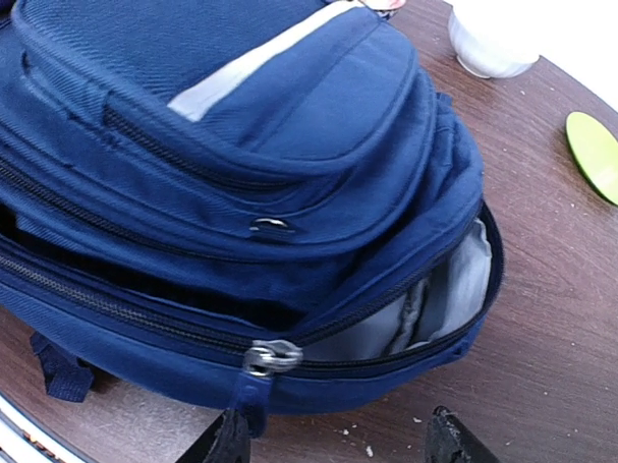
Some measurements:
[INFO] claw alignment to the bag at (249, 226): left by 2.7 centimeters, up by 4.9 centimeters
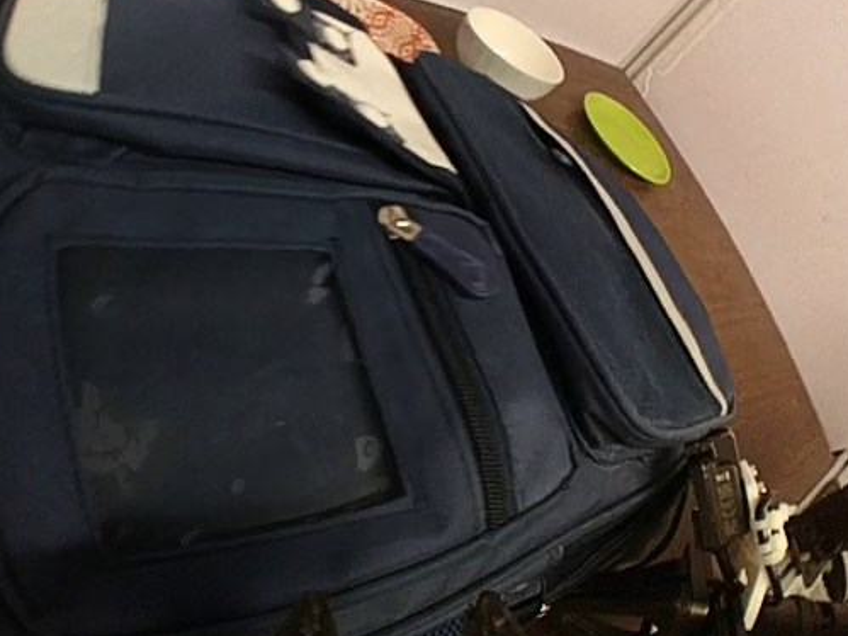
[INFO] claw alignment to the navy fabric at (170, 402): left by 5.8 centimeters, up by 1.3 centimeters
